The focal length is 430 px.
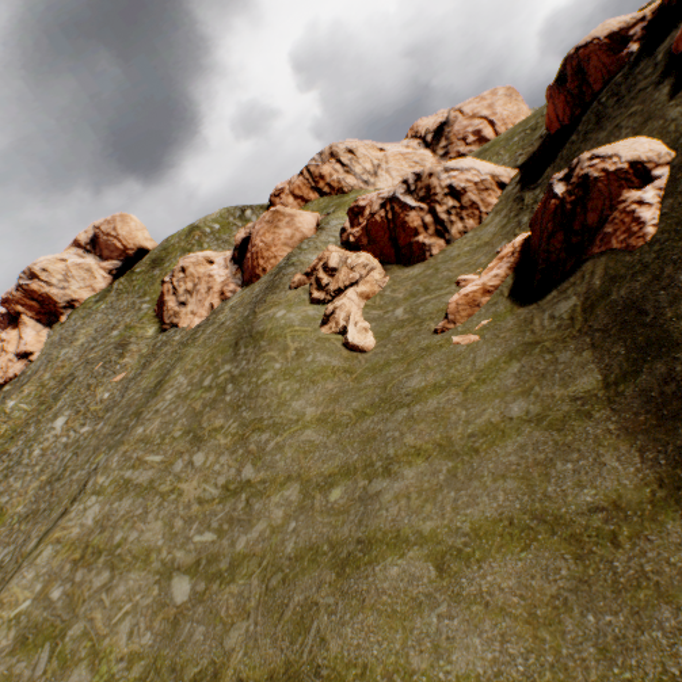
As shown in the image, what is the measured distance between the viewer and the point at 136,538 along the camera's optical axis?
1917 cm

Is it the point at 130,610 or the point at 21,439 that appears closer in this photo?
the point at 130,610

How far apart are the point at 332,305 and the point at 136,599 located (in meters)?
16.4

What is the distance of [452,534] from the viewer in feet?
34.4

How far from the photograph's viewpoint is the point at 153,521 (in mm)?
19592

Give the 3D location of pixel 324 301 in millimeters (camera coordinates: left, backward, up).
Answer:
(1046, -27831, 2593)

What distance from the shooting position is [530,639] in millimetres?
7803

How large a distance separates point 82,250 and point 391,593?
8307 centimetres

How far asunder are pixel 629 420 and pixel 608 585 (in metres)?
3.46

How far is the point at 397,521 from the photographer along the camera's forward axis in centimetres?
1180

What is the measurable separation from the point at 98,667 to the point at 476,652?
532 inches

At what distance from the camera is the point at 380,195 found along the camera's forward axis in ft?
108

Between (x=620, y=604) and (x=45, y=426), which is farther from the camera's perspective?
(x=45, y=426)

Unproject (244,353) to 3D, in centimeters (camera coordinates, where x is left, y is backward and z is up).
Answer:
(600, -2706, -70)

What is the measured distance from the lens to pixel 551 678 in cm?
718

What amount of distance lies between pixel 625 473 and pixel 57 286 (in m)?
83.9

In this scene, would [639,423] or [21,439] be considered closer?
[639,423]

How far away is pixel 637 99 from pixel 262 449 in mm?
21413

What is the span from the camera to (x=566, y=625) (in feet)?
24.9

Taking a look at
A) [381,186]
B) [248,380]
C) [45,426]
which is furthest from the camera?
[381,186]

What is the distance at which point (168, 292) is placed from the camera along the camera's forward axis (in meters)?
48.8

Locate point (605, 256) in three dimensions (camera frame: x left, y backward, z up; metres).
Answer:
(-8.21, -13.40, 2.64)

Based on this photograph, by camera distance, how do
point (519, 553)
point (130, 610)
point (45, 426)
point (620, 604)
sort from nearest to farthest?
point (620, 604) → point (519, 553) → point (130, 610) → point (45, 426)
